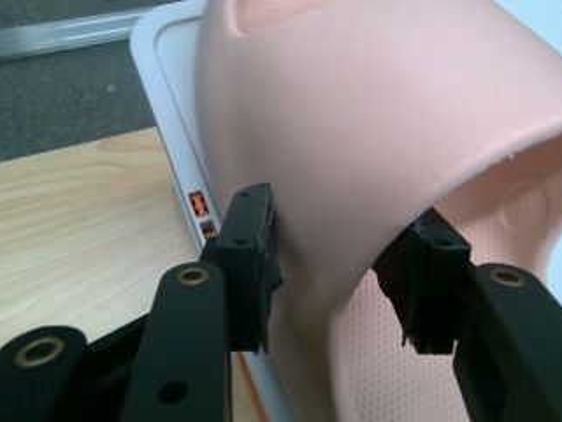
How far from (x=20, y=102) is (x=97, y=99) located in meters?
0.187

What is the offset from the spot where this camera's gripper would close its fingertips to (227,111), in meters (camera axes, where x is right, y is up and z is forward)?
(-0.030, 0.037, 0.022)

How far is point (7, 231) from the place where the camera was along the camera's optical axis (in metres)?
0.289

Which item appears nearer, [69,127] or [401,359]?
[401,359]

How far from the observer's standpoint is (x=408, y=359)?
114 mm

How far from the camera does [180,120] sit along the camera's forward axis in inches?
6.03

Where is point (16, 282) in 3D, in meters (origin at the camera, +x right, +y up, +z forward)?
(-0.194, -0.052, 0.280)

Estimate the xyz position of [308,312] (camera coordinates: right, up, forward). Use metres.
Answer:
(0.007, -0.026, 0.098)

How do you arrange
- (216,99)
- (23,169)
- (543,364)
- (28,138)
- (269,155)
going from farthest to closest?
(28,138) > (23,169) > (216,99) > (269,155) > (543,364)

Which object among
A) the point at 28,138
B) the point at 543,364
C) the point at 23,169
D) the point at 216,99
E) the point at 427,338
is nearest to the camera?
the point at 543,364

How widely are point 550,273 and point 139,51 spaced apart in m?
0.196

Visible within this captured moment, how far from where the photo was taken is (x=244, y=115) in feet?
0.403

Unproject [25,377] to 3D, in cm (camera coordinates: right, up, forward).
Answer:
(-3.5, -2.3, 5.3)

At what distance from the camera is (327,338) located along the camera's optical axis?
9.5 centimetres

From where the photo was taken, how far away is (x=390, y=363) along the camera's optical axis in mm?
113

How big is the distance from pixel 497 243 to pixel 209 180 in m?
0.103

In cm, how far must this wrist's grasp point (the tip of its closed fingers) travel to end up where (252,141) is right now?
3.2

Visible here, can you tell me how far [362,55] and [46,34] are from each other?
48.86 inches

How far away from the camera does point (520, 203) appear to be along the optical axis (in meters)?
0.113

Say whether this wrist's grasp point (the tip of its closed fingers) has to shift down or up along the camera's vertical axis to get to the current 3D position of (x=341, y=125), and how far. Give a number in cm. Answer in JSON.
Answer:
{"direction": "up", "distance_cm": 2.3}

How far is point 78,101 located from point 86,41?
187mm

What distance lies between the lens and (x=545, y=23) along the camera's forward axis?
199mm

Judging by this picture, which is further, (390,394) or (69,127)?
(69,127)

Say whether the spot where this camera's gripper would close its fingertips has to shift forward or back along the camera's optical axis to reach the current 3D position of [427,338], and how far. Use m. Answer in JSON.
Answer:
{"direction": "back", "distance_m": 0.027}

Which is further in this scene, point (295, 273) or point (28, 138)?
point (28, 138)

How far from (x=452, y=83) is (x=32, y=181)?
31.9 cm

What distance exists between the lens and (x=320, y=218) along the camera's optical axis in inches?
3.67
